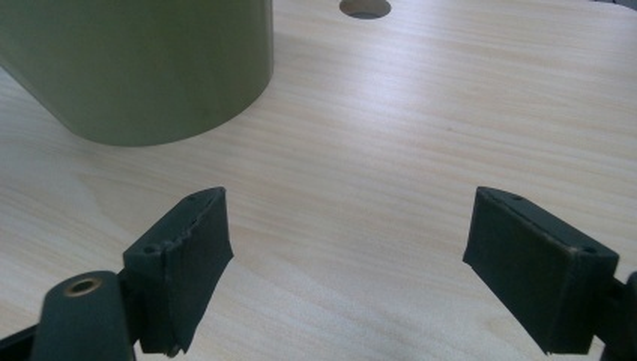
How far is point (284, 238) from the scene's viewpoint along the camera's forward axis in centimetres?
16.9

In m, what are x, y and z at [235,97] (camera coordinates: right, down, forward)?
(-0.054, -0.054, 0.212)

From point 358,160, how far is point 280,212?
58 mm

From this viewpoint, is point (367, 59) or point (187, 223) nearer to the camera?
point (187, 223)

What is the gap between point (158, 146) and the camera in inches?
8.14

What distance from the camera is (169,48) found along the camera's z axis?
0.542ft

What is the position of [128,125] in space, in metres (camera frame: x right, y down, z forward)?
(-0.112, -0.033, 0.192)

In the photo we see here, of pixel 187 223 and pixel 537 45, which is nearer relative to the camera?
pixel 187 223

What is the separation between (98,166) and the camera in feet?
0.648

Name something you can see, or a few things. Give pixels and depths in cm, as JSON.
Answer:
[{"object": "green bucket", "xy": [141, 68], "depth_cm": 16.7}]

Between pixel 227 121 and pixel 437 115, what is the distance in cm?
14.3

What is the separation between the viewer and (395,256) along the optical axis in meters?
0.162

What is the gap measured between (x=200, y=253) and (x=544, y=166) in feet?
0.673

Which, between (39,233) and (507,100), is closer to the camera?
(39,233)

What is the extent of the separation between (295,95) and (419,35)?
132 mm

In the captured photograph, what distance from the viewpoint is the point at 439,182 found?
18.9 centimetres

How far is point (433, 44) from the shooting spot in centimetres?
27.5

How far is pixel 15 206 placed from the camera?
7.12 inches
